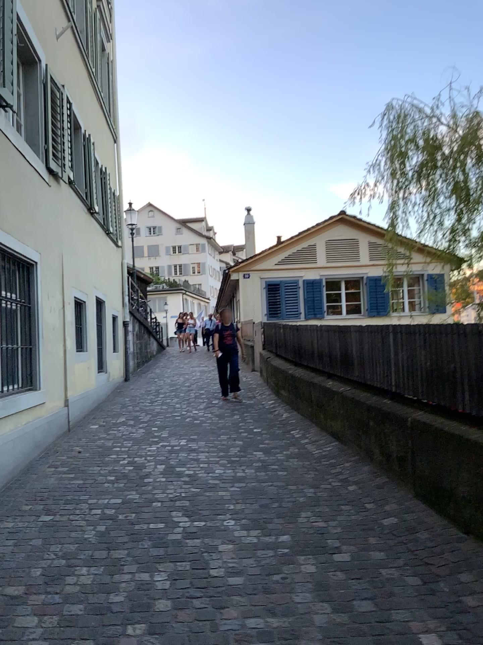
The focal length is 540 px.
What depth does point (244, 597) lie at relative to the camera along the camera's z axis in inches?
107

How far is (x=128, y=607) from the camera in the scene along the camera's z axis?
2.63 m

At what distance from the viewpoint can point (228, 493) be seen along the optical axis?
14.0 ft

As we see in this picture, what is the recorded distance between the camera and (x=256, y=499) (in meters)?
4.15

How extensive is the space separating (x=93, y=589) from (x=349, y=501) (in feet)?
6.73

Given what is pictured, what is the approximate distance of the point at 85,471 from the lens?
4797 mm

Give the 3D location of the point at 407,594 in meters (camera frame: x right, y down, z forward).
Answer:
(0.85, 1.42, 2.72)

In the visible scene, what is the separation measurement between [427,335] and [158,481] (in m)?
2.51

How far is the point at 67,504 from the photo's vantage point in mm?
3990

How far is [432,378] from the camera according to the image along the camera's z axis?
152 inches

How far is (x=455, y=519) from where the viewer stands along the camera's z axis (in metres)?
3.40

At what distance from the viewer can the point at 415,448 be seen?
403 cm

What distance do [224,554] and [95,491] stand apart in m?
1.52

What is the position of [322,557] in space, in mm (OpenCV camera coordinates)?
(480, 1417, 3150)

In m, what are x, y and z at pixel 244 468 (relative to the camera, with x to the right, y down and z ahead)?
(0.03, 1.42, 4.97)
